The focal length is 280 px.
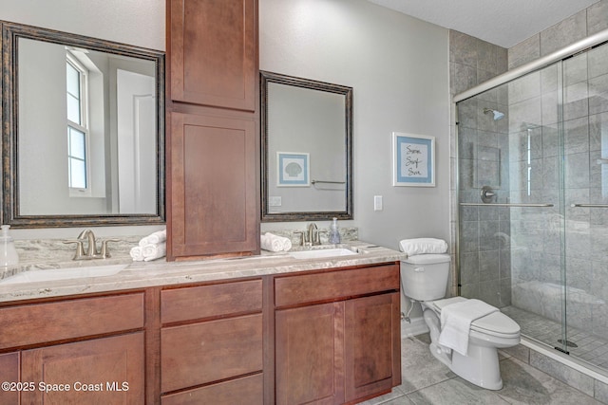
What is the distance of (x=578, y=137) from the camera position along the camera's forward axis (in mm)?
2117

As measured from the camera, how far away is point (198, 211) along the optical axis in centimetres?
146

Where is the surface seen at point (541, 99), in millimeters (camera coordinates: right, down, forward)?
(1861, -813, 2199)

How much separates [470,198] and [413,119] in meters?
0.91

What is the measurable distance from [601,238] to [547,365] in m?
1.04

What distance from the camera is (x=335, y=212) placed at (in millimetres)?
2111

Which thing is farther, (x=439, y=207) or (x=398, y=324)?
(x=439, y=207)

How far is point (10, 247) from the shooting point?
1.30 m

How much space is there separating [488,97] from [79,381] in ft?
10.7

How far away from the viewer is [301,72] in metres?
2.02

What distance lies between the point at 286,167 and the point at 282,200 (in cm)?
23

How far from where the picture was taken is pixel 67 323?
1.05 meters

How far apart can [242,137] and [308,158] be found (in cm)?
60

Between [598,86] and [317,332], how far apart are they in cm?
252

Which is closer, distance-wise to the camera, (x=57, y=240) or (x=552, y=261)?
(x=57, y=240)

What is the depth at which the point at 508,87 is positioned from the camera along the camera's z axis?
2342 millimetres

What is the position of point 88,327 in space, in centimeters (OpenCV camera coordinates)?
(-83, 48, 107)

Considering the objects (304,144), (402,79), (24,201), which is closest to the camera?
(24,201)

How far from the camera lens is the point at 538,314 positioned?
2.25 m

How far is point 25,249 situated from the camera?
4.57ft

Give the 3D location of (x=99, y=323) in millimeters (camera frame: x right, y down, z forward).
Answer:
(-795, 472, 1088)

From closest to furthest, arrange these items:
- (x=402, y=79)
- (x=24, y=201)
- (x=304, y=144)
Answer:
(x=24, y=201) < (x=304, y=144) < (x=402, y=79)

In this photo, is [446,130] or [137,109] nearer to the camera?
[137,109]
